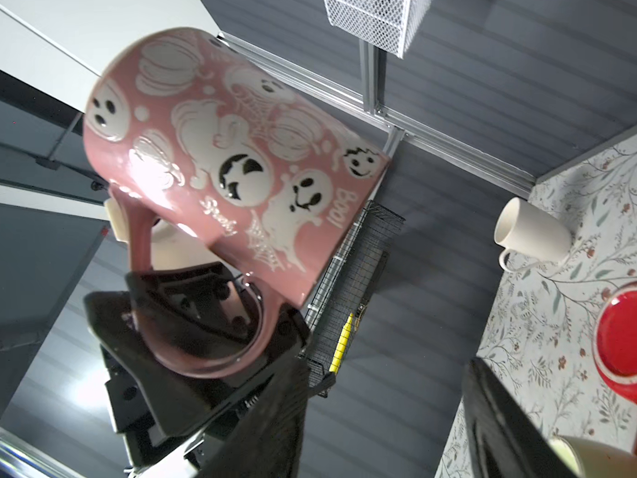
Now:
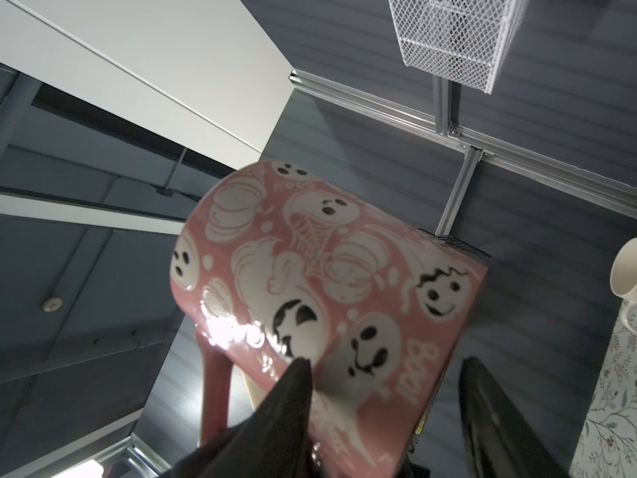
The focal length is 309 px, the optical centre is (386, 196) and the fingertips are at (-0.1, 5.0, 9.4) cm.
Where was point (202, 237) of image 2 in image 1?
[133, 88]
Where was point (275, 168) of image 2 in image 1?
[207, 39]
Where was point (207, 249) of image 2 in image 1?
[140, 100]
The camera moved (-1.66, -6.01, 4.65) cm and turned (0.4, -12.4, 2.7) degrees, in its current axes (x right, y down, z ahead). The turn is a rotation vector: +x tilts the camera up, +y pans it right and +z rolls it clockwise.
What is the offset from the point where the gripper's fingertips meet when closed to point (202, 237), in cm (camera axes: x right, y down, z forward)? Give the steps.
Match in image 1: (133, 88)
Lens distortion: small, but non-square pixels can throw off triangulation
Depth by eye ~ 12.3 cm
Right of the camera = (x - centre x) * depth / focal length = (202 - 386) * 12.3 / 309 = -7.3 cm
Down from the camera = (y - centre y) * depth / focal length = (237 - 196) * 12.3 / 309 = 1.6 cm
From the fingertips = (right, down, depth) - fingertips = (-7.3, 1.6, 12.3) - (-0.1, 5.0, 9.4) = (-7.2, -3.4, 2.9) cm
Would the fingertips close on that exact spot? no
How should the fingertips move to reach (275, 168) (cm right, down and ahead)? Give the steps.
Match in image 1: (207, 39)
Lens distortion: small, but non-square pixels can throw off triangulation
Depth by eye ~ 14.2 cm
Right of the camera = (x - centre x) * depth / focal length = (275 - 386) * 14.2 / 309 = -5.1 cm
Down from the camera = (y - centre y) * depth / focal length = (168 - 196) * 14.2 / 309 = -1.3 cm
From the fingertips = (right, down, depth) - fingertips = (-5.1, -1.3, 14.2) - (-0.1, 5.0, 9.4) = (-5.0, -6.3, 4.8) cm
Would the fingertips close on that exact spot? no
